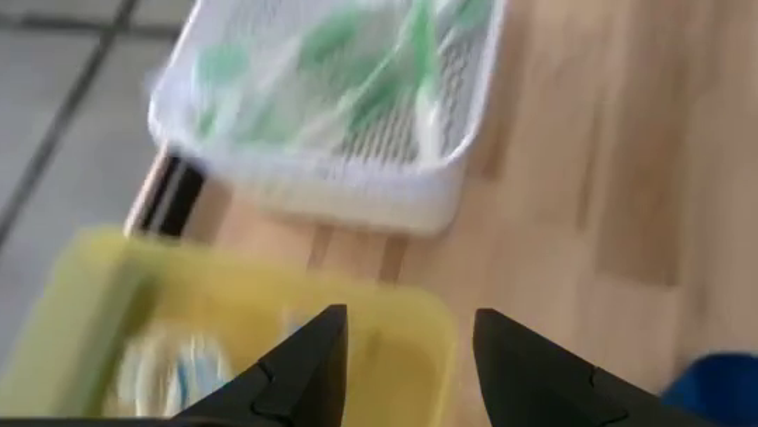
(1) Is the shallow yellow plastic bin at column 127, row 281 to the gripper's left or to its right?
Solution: The answer is left.
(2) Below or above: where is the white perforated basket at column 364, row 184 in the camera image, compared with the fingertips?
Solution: In the camera image, the white perforated basket at column 364, row 184 is above the fingertips.
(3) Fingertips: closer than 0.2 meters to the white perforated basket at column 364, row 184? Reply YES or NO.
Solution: YES
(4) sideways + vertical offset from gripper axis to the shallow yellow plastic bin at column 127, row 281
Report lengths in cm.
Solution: Shift 14.3 centimeters to the left and 4.1 centimeters down.
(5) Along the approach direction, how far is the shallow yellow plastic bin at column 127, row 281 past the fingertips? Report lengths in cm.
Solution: Close to 12.8 centimeters.
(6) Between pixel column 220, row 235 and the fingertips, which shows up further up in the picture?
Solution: In the picture, pixel column 220, row 235 appears further up.
